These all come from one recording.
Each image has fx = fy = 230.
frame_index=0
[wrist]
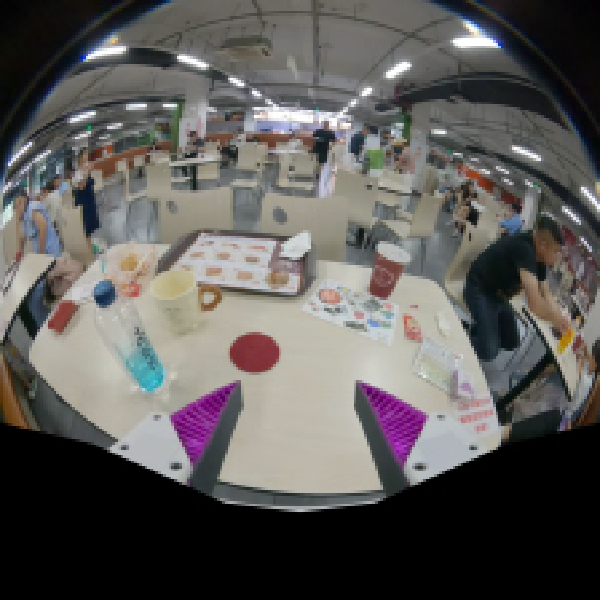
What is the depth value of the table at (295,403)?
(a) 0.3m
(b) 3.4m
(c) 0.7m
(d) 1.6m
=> a
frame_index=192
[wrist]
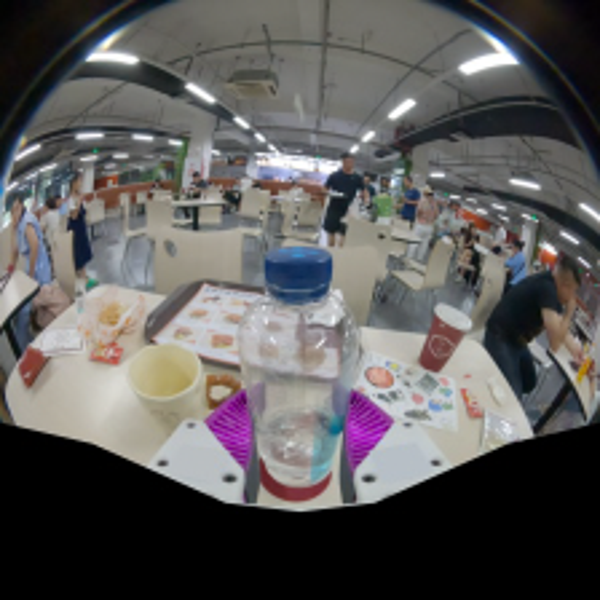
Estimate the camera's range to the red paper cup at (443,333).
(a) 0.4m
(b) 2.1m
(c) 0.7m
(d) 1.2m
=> a
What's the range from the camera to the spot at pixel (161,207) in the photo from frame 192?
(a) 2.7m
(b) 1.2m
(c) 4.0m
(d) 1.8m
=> d
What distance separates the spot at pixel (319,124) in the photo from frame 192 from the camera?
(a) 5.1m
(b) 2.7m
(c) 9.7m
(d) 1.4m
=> a
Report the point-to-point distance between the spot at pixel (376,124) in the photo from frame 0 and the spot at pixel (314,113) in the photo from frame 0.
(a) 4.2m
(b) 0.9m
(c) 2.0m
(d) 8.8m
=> c
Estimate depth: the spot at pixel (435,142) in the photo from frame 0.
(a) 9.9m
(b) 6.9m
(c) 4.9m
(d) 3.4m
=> c
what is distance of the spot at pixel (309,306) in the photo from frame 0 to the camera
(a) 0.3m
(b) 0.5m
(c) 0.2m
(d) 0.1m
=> b
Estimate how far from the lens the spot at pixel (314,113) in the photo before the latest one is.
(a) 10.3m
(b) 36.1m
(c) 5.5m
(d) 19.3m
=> c
